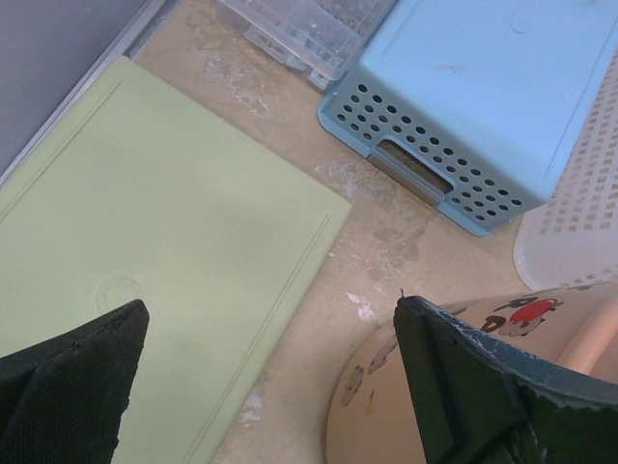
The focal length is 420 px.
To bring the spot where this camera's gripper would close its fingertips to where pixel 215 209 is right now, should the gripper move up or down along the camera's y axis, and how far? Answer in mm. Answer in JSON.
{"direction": "up", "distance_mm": 41}

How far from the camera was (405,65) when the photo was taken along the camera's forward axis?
328mm

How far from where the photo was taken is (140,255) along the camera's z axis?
0.248 meters

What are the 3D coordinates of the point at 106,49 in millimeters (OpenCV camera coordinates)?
(-193, -173, 389)

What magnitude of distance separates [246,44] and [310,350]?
0.935ft

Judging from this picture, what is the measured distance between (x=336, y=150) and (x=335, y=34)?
10.2cm

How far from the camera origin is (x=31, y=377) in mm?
79

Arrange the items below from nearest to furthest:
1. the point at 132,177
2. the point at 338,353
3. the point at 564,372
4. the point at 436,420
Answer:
1. the point at 564,372
2. the point at 436,420
3. the point at 132,177
4. the point at 338,353

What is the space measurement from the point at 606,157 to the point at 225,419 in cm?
41.4

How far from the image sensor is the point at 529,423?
0.071 metres

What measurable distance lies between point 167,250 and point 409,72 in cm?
22.7

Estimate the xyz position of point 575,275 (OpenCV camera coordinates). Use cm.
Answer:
(24.6, 4.1, 38.5)

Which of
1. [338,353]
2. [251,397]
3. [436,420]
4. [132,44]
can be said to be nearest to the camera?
[436,420]

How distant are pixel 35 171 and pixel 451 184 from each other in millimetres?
319

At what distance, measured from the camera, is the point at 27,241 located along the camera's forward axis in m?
0.232

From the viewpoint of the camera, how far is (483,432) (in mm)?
88

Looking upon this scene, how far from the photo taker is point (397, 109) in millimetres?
337

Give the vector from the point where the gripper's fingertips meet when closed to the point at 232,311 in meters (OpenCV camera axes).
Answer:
(-0.037, 0.023, 0.109)

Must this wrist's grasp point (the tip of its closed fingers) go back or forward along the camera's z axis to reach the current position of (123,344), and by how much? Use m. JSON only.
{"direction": "back", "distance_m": 0.025}

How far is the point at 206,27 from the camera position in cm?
38.4

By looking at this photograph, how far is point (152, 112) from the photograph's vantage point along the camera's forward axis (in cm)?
26.8

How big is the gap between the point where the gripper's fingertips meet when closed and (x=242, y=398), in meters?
0.128

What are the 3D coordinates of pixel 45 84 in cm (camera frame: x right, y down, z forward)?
(-22.6, -12.6, 34.9)

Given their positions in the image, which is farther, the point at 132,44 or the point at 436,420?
the point at 132,44

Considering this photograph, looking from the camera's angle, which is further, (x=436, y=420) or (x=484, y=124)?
(x=484, y=124)

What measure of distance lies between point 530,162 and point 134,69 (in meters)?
0.308

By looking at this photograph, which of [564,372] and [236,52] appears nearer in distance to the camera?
[564,372]
